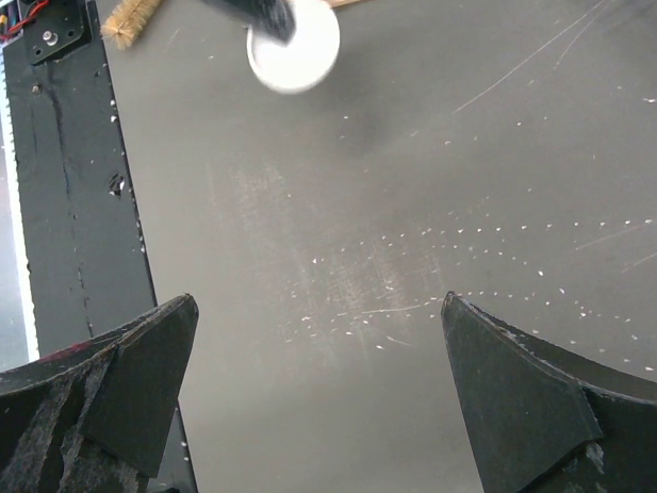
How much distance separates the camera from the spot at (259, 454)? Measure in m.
0.283 metres
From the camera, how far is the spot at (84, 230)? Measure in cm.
35.9 centimetres
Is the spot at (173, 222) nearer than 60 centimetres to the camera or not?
yes
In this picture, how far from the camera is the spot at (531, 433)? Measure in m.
0.087 metres
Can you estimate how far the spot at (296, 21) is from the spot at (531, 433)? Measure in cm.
22.7 centimetres
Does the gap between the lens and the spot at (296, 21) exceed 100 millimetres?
yes
